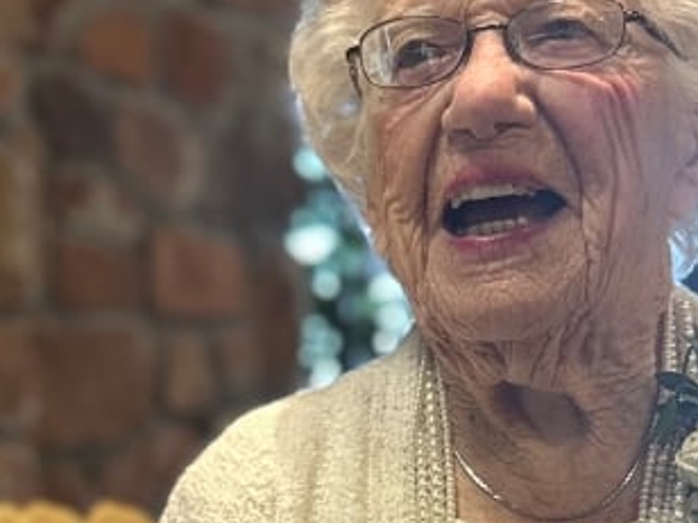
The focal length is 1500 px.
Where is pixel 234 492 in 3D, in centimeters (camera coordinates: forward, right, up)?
(91, -7, -14)

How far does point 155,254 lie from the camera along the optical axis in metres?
2.88

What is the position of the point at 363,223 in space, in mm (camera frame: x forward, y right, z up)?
(963, 9, 25)

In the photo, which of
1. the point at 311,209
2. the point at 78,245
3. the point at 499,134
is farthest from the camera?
the point at 311,209

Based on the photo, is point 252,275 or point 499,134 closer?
point 499,134

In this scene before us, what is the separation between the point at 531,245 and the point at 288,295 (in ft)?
7.46

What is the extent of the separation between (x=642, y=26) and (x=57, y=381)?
2.00 metres

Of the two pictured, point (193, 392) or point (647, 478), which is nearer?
point (647, 478)

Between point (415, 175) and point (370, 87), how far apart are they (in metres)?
0.07

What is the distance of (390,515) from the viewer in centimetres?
90

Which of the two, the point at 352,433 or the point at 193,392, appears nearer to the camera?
the point at 352,433

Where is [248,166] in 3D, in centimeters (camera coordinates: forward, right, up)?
(306, -20, 19)

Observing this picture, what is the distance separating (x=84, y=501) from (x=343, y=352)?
1.12 meters

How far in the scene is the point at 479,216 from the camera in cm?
86

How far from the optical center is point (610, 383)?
0.91 metres

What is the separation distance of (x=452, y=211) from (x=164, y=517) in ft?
0.89

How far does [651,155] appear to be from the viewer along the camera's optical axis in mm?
875

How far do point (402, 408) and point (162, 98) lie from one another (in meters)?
2.07

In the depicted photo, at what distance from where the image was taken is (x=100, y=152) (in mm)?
2822

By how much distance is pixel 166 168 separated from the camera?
115 inches

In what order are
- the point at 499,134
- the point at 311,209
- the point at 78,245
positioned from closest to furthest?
the point at 499,134
the point at 78,245
the point at 311,209

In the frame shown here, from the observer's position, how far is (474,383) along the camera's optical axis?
918mm

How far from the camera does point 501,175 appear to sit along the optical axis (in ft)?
2.77
